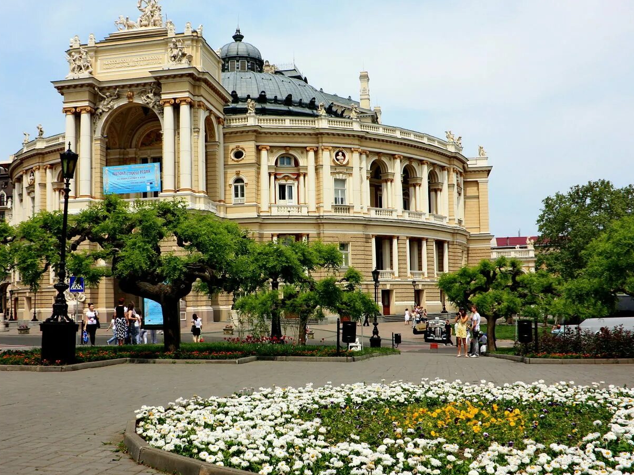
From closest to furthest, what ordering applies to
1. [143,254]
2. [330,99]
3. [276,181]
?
[143,254], [276,181], [330,99]

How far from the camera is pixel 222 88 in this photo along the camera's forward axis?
52.5 meters

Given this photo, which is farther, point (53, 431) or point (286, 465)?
point (53, 431)

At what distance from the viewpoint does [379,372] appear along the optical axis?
1756 cm

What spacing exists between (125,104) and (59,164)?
10.8 metres

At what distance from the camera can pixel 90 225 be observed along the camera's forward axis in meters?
21.8

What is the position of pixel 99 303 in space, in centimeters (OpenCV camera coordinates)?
(-1553, 473, 4681)

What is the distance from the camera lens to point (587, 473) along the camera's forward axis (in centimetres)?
609

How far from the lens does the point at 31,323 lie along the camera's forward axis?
164 feet

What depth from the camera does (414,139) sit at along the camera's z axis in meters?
61.8

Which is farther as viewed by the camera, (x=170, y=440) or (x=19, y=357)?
(x=19, y=357)

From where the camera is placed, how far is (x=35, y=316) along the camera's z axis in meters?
50.2

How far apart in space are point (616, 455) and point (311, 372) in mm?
10766

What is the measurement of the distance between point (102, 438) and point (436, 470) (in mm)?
4423

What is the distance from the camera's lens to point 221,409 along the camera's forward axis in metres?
9.11

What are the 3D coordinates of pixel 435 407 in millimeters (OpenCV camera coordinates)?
(1705, 2454, 9660)

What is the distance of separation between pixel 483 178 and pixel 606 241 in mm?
49142

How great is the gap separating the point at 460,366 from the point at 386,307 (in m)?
37.9

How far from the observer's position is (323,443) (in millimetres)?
6967

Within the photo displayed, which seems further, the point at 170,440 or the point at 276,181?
the point at 276,181

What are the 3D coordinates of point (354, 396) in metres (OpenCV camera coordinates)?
(0.59, 2.52, 10.53)

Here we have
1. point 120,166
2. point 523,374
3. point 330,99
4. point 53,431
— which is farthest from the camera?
point 330,99

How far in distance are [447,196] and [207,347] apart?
4612cm
